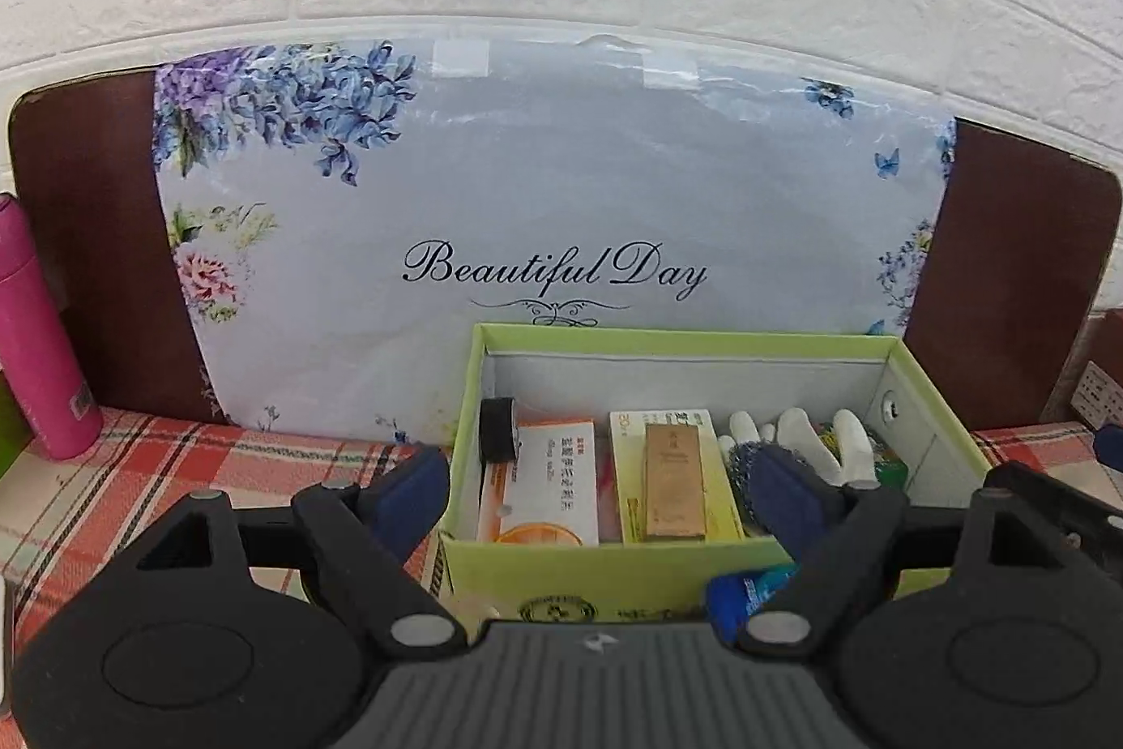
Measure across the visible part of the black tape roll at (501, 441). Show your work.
Physical size ≈ 3.8 cm
Edges: (499, 398), (499, 462)
Size in the image = 462 − 398 = 64 px
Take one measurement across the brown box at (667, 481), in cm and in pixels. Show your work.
Physical size ≈ 3.0 cm
Edges: (644, 482), (701, 481)
Size in the image = √((701 − 644)² + (482 − 481)²) = 57 px
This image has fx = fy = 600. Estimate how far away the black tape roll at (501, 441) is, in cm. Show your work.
Distance from the camera = focal length × physical size / size in the image = 600 × 3.8 / 64 = 35.6 cm
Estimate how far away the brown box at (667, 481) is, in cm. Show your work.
Distance from the camera = focal length × physical size / size in the image = 600 × 3.0 / 57 = 31.6 cm
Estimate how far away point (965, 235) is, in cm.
34.9
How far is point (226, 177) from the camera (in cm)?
28.8
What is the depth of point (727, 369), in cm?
37.4
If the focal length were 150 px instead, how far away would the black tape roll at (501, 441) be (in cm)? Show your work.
Distance from the camera = focal length × physical size / size in the image = 150 × 3.8 / 64 = 8.9 cm
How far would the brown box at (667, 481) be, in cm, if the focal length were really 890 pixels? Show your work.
Distance from the camera = focal length × physical size / size in the image = 890 × 3.0 / 57 = 46.8 cm
